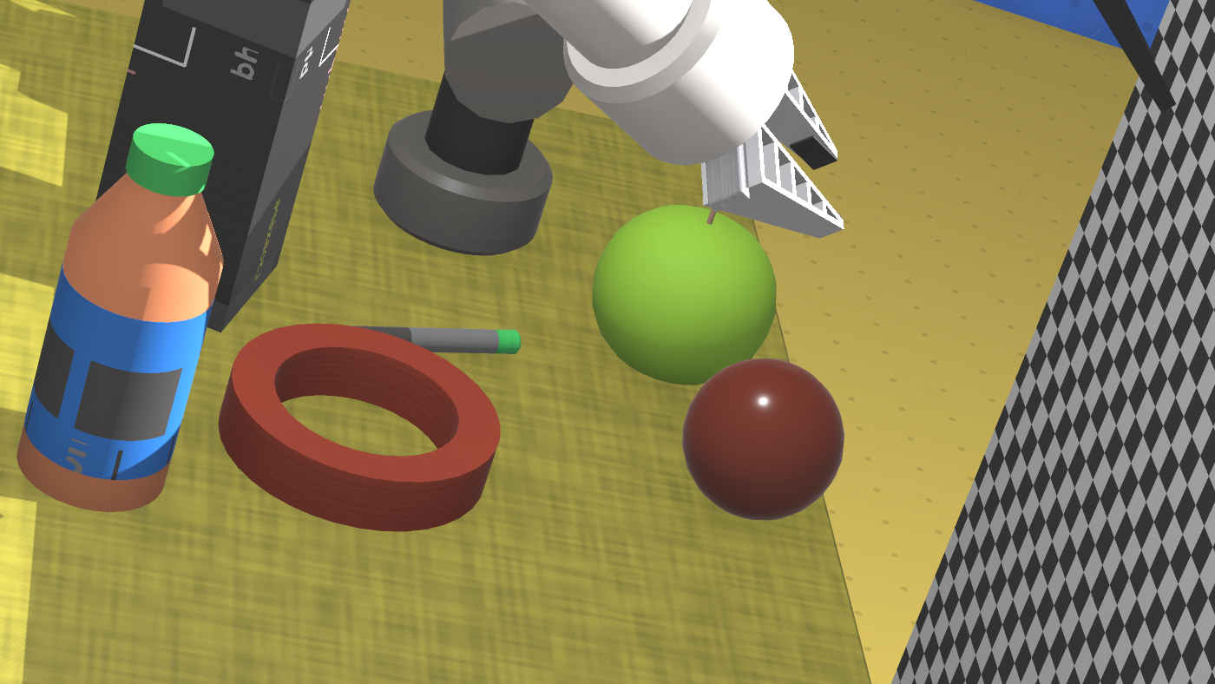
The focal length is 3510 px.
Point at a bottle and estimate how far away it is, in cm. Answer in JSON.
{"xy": [125, 330], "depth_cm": 128.6}
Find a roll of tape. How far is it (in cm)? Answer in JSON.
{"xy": [347, 471], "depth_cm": 135.5}
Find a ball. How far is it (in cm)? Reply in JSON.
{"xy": [763, 439], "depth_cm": 141.3}
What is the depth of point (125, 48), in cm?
165.1
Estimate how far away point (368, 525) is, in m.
1.368
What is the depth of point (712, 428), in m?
1.421
